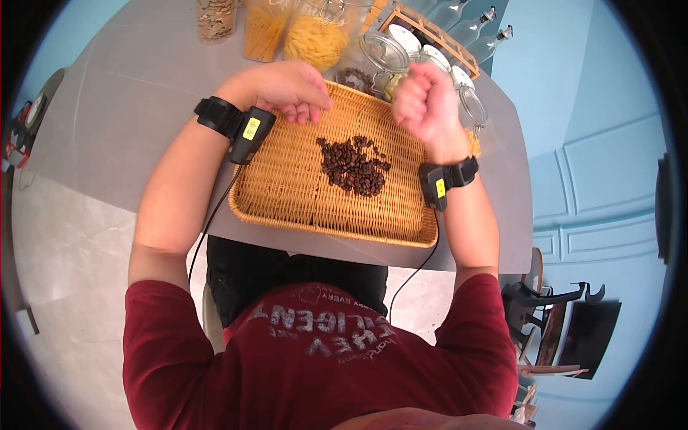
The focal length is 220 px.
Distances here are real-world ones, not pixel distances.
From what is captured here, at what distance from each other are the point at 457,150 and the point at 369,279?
0.43 metres

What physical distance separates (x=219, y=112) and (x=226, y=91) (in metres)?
0.03

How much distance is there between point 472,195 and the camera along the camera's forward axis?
269 mm

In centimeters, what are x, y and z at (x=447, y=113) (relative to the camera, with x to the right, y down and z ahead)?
(14.4, -12.3, 23.8)

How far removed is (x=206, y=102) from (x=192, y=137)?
0.04 meters

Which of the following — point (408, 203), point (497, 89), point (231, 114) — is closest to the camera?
point (231, 114)

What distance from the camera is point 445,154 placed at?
0.27 meters

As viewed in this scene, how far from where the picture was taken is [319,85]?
280 millimetres

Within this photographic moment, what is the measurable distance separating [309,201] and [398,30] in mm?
464

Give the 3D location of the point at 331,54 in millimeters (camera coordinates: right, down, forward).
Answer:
(-8, -264, 308)

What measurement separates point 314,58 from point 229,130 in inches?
8.06

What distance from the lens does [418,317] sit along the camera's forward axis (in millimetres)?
1288

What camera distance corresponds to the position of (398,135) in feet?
1.37

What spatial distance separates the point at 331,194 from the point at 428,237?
20.1 cm

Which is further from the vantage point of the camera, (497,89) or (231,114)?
(497,89)

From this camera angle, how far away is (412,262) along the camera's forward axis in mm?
399

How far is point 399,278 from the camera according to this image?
52.59 inches

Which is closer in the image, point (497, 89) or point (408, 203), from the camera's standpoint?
point (408, 203)

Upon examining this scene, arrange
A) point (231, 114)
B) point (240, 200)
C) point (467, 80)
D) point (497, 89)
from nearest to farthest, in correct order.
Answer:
point (231, 114) < point (240, 200) < point (467, 80) < point (497, 89)

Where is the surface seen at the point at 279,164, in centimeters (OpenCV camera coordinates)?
(-8.5, -6.8, 32.3)

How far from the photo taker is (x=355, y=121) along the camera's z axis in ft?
1.26

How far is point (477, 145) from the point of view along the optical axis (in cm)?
49.8
